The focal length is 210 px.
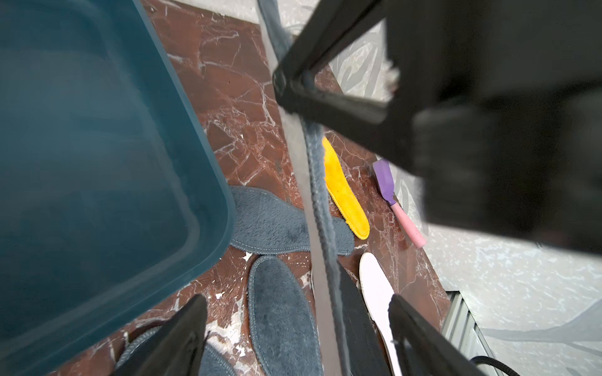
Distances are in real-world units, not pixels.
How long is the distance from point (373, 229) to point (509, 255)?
296mm

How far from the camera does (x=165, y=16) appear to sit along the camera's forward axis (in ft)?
1.045

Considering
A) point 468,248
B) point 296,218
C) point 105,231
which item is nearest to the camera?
point 105,231

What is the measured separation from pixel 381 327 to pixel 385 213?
21.5 centimetres

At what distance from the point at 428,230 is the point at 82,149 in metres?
0.654

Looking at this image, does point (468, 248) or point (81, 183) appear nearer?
point (81, 183)

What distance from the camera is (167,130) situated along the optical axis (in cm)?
23.8

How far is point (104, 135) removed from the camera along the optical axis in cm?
21.5

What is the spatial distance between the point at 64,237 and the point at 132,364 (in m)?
0.186

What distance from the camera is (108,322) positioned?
0.126 meters

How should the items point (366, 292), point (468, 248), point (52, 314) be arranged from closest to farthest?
point (52, 314), point (366, 292), point (468, 248)

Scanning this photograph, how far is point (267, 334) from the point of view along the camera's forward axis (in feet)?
0.774

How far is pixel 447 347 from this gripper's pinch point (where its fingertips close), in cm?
5.5

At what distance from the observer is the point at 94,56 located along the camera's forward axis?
0.768ft

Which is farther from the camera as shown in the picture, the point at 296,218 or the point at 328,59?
the point at 296,218

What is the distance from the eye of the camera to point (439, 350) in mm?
63

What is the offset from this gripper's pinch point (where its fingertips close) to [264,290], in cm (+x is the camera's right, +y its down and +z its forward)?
(-4.2, 6.5, 15.6)

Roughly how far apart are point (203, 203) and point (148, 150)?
3.37 inches

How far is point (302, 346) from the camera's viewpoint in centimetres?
25.3

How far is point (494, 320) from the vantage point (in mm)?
489

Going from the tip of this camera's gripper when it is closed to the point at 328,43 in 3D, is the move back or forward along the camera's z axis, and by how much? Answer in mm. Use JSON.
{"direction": "back", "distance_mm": 19}

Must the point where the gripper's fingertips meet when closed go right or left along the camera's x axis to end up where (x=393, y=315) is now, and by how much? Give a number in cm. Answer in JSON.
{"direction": "right", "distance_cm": 4.0}

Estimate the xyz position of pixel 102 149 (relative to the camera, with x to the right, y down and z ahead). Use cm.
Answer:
(-19.6, -3.5, 20.9)

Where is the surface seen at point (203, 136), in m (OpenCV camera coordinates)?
(-0.093, -0.046, 0.204)

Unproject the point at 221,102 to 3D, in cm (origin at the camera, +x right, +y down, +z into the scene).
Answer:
(-11.9, -12.0, 32.2)

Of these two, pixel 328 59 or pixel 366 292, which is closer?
pixel 328 59

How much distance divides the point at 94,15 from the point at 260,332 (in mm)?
390
